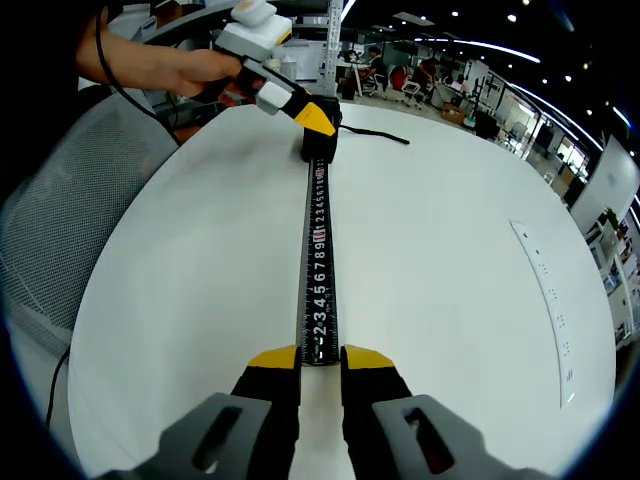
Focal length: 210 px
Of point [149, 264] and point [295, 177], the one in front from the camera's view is point [149, 264].
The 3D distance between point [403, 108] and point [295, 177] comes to 404cm.
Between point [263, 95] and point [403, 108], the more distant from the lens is point [403, 108].
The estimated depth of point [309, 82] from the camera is 91cm.
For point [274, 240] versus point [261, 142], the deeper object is point [261, 142].
